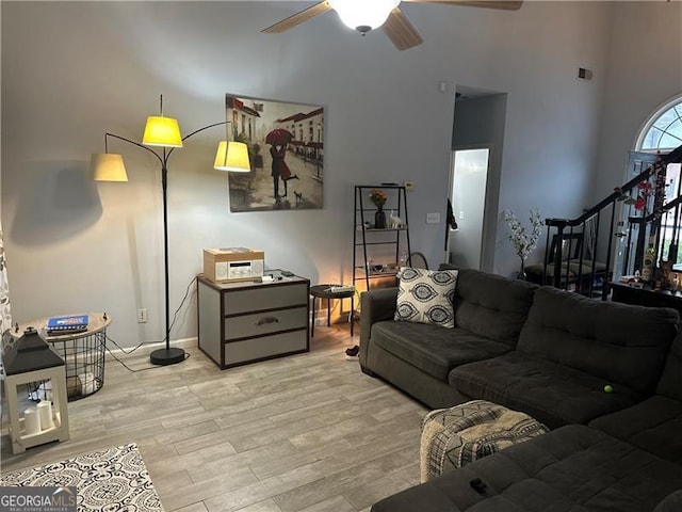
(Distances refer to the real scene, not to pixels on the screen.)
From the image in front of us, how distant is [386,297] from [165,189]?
190 cm

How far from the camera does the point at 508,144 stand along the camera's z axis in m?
6.07

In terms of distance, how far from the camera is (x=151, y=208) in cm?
387

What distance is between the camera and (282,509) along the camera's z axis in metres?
2.12

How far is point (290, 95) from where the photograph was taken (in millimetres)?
4375

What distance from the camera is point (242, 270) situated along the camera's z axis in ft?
12.6

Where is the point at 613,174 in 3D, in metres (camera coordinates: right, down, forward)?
(3.96, -1.18, 6.87)

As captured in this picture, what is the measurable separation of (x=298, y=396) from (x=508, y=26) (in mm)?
5008

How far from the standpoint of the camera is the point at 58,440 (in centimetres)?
260

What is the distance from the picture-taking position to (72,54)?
345 centimetres

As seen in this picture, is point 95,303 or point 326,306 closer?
point 95,303

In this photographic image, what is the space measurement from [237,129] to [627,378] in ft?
11.2

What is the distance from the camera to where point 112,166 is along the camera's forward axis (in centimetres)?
336

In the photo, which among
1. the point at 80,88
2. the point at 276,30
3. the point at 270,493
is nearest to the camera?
the point at 270,493

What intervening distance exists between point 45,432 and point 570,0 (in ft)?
23.8

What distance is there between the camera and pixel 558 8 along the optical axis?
239 inches

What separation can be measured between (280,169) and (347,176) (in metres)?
0.77

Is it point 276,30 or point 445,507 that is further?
point 276,30

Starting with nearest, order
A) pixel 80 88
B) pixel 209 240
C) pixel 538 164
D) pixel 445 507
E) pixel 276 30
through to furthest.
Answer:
pixel 445 507 < pixel 276 30 < pixel 80 88 < pixel 209 240 < pixel 538 164

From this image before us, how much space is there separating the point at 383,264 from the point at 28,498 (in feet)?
12.5

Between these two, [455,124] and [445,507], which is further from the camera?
[455,124]

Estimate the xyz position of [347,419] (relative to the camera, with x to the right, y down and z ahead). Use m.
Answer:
(0.04, 1.02, 2.95)

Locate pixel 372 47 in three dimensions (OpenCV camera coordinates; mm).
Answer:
(318, -2107, 4781)
